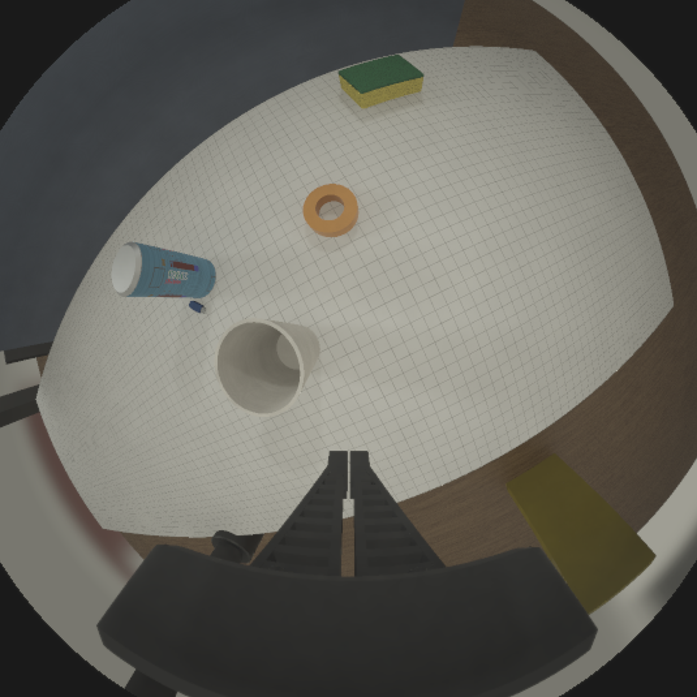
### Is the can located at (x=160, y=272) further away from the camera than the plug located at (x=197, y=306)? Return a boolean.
false

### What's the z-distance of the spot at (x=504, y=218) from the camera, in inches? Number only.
9.6

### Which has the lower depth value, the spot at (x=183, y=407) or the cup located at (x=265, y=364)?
cup located at (x=265, y=364)

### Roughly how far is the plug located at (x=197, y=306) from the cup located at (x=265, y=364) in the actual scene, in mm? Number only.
135

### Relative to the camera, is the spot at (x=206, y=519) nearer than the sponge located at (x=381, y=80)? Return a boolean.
false

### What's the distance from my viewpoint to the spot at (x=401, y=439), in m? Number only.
0.297

